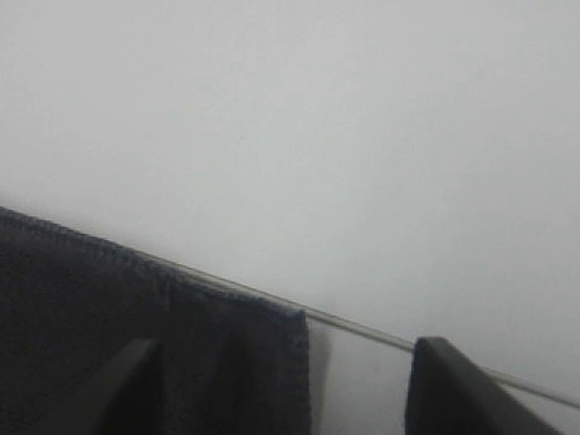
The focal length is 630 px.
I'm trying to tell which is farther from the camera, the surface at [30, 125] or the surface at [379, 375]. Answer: surface at [30, 125]
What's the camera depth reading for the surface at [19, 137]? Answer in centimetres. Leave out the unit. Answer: 24
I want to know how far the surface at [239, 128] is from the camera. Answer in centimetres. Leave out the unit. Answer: 25
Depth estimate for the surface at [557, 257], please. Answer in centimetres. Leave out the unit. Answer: 23
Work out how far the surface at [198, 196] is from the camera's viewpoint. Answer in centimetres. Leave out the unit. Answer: 23
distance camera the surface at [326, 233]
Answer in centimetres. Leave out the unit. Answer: 23
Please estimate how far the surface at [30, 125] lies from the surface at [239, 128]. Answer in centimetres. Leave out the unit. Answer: 8
